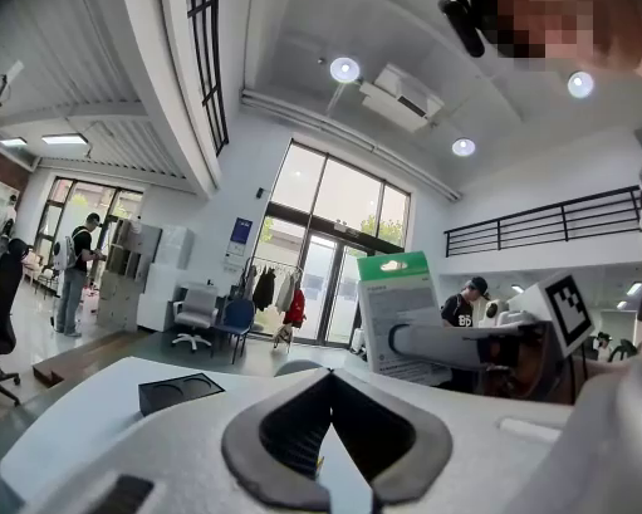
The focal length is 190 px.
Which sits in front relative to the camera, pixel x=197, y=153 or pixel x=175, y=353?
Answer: Pixel x=175, y=353
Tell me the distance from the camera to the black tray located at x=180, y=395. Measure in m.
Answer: About 0.34 m
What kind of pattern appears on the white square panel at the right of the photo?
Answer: A blocky black-and-white marker pattern
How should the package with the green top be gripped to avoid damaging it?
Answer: Gently, without crushing its sides
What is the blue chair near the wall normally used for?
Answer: Sitting on
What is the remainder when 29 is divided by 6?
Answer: 5
